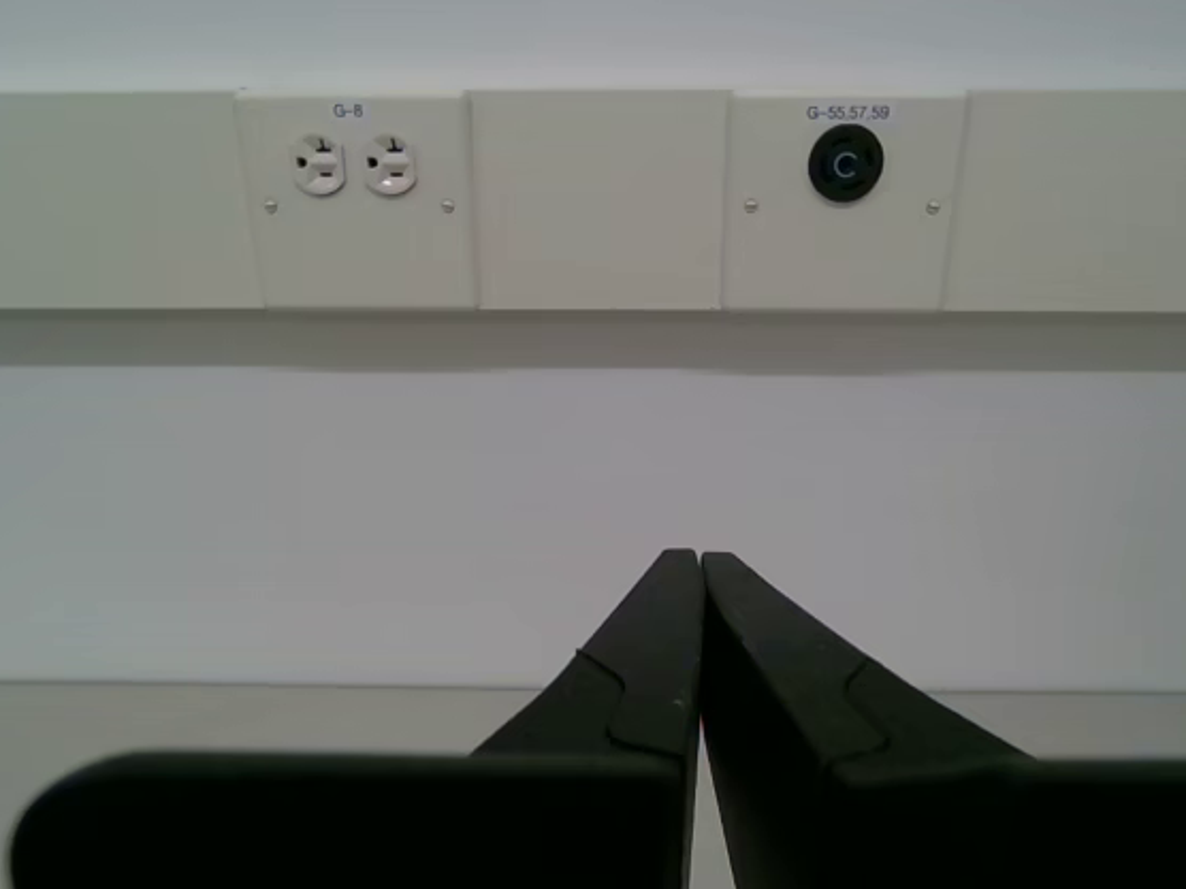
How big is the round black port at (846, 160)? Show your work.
Actual size ≈ 3.8 cm
Edges: (846, 126), (846, 201)
Apparent size = 201 − 126 = 75 px
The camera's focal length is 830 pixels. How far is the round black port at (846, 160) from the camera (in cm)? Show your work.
Depth = focal length × actual size ÷ apparent size = 830 × 3.8 ÷ 75 = 42.1 cm
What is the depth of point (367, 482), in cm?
56.4
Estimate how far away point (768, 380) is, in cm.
54.0
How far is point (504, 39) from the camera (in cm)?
44.4
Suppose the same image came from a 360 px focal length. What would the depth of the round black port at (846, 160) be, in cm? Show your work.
Depth = focal length × actual size ÷ apparent size = 360 × 3.8 ÷ 75 = 18.2 cm
